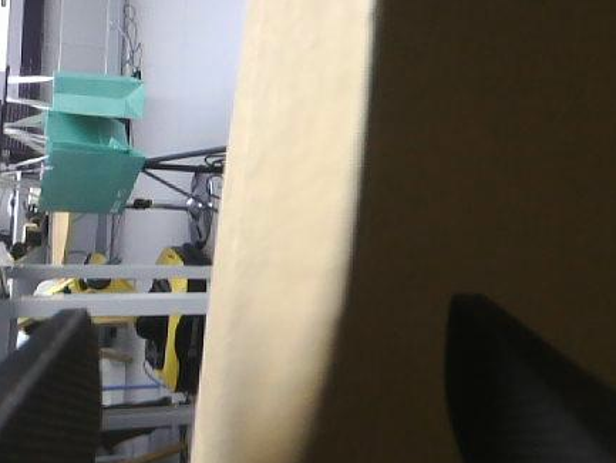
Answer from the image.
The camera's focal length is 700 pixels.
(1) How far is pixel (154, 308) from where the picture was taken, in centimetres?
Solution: 194.4cm
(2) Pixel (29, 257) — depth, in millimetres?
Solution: 3789mm
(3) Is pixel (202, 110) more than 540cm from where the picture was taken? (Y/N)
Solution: N
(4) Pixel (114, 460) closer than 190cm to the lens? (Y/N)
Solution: N
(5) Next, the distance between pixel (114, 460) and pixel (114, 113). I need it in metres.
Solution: 2.087m
